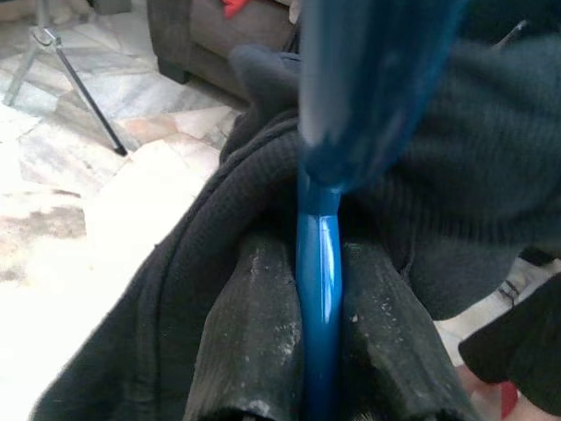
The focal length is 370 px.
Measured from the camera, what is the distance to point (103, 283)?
83.9 centimetres

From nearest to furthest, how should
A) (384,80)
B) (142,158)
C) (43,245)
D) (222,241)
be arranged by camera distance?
(384,80) < (222,241) < (43,245) < (142,158)

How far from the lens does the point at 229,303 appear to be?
6.2 cm

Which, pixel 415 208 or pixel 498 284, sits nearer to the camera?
pixel 415 208

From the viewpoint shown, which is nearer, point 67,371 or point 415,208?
point 415,208

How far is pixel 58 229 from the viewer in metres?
0.896

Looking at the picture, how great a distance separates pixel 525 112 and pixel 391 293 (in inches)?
1.62

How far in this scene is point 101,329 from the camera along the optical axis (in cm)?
10.9

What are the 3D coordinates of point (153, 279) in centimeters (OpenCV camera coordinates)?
(-3.3, 1.8, 9.7)

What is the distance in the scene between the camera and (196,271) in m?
0.092

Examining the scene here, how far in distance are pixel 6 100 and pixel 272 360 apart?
1402mm

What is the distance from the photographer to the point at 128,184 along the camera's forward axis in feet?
3.423

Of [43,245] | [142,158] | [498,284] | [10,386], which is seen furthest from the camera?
[142,158]

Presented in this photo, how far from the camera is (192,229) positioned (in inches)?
3.54

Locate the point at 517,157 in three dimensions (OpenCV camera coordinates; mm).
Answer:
(44, -10, 68)

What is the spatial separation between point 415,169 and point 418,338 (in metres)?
0.034

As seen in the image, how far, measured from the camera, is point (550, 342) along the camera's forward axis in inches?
25.30

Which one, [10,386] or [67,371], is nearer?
[67,371]

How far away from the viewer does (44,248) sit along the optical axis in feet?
2.804

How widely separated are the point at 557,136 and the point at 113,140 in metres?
1.172

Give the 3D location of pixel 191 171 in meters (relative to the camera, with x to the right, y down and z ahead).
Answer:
(-0.276, -0.121, 1.144)

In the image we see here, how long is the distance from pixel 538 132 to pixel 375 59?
0.034 m

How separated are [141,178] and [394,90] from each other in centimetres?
109.8
